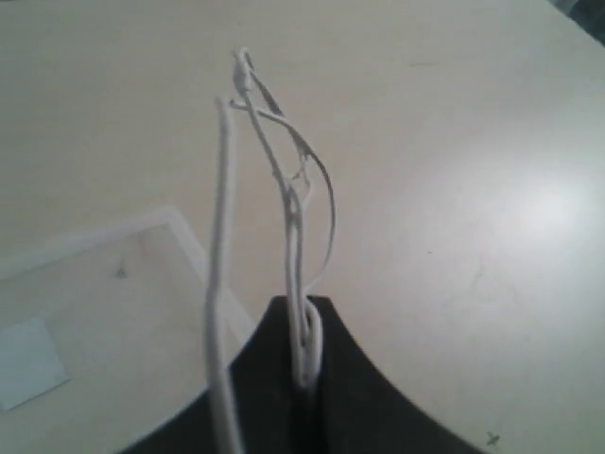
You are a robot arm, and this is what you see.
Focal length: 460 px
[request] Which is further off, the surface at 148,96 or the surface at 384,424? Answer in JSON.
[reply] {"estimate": "surface at 148,96"}
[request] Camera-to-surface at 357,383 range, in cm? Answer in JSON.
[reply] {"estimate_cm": 7.7}
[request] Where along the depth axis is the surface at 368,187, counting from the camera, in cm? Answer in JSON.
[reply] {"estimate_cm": 33.1}
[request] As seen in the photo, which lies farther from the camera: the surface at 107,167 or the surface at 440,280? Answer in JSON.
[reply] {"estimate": "surface at 440,280"}
